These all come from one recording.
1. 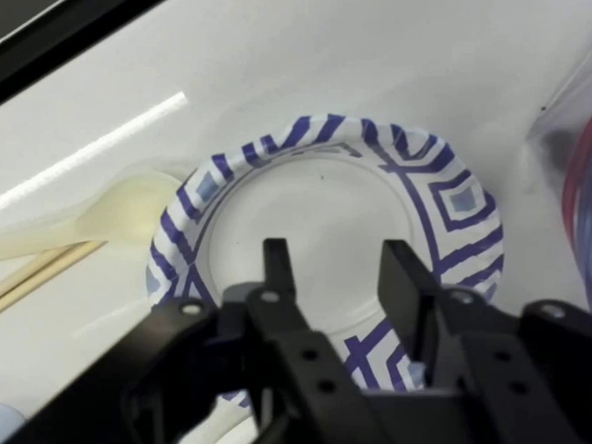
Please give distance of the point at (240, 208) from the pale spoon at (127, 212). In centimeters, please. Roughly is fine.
Somewhere around 5 centimeters.
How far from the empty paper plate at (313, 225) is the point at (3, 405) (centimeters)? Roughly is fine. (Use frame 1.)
Looks like 20 centimeters.
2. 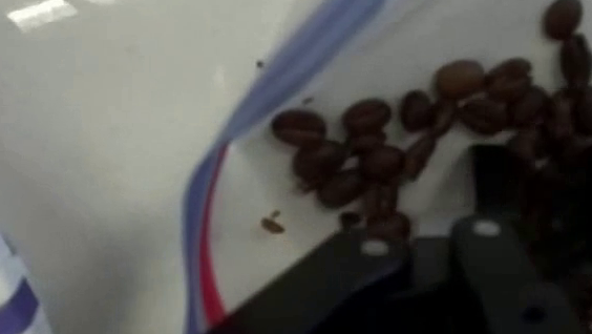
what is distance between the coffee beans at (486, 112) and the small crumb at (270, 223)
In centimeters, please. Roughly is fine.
~5 centimeters
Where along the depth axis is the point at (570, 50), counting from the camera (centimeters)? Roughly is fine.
It's about 16 centimeters away.
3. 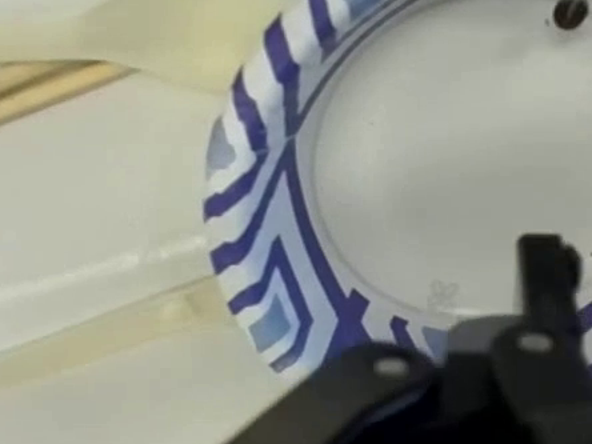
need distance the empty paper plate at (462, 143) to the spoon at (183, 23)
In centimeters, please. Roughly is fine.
I get 8 centimeters.
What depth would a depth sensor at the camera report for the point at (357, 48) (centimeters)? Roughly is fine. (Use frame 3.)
Roughly 24 centimeters from the viewpoint.
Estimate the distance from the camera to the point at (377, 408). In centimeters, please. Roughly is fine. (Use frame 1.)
Roughly 9 centimeters.
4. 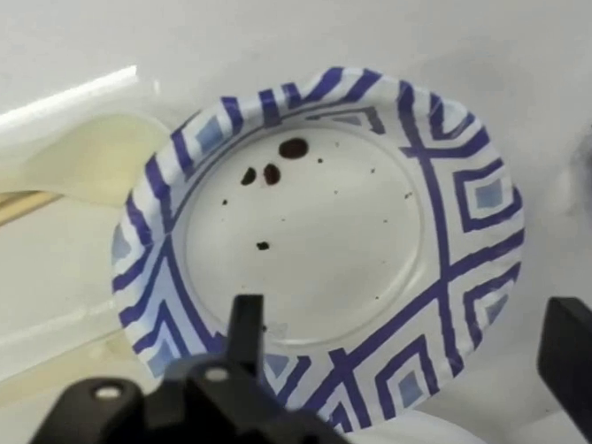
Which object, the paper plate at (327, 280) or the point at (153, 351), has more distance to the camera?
Probably the paper plate at (327, 280).
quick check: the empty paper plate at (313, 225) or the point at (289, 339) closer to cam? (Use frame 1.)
I'd say the point at (289, 339).
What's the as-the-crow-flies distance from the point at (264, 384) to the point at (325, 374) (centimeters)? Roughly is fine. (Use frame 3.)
Around 19 centimeters.
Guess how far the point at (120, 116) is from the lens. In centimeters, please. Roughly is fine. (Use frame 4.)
About 23 centimeters.
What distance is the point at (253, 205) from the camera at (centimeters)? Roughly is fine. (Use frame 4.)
That's 26 centimeters.
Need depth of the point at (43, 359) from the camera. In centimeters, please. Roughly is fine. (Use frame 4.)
About 27 centimeters.
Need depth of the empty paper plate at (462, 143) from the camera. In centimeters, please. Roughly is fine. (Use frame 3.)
The camera is 26 centimeters from the empty paper plate at (462, 143).
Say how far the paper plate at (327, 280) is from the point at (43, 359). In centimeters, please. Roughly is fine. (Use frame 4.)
Looks like 13 centimeters.
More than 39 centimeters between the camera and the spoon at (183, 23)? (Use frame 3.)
no
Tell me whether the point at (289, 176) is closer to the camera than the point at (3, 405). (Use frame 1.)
yes
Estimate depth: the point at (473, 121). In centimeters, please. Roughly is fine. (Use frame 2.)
Estimated at 16 centimeters.
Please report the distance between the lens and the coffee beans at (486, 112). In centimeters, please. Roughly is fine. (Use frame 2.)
Around 16 centimeters.
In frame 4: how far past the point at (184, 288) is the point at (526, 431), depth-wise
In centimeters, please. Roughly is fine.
Just about 8 centimeters.
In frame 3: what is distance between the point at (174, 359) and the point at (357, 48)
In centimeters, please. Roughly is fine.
About 11 centimeters, straight-line.
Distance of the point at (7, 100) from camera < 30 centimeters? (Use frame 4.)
yes
